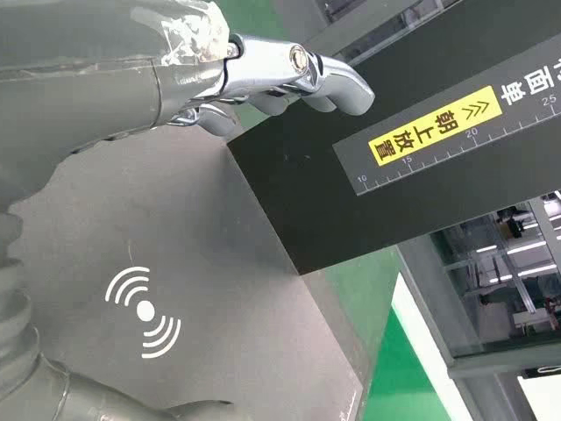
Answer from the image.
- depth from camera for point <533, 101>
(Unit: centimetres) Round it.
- The distance from the camera to point <533, 101> is 25 cm.
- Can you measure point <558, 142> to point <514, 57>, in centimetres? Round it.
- Point <558, 142> and point <514, 57> are 6 cm apart.
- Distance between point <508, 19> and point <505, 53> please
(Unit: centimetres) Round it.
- The estimated distance from point <505, 53> to point <508, 19> is 2 cm.
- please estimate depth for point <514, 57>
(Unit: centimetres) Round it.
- Looking through the camera, point <514, 57> is about 24 cm away.
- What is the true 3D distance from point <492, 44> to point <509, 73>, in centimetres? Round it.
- A straight line from point <492, 44> to point <509, 73> would be 2 cm long.
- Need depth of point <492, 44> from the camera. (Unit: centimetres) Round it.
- Seen from the camera, point <492, 44> lies at a depth of 25 cm.
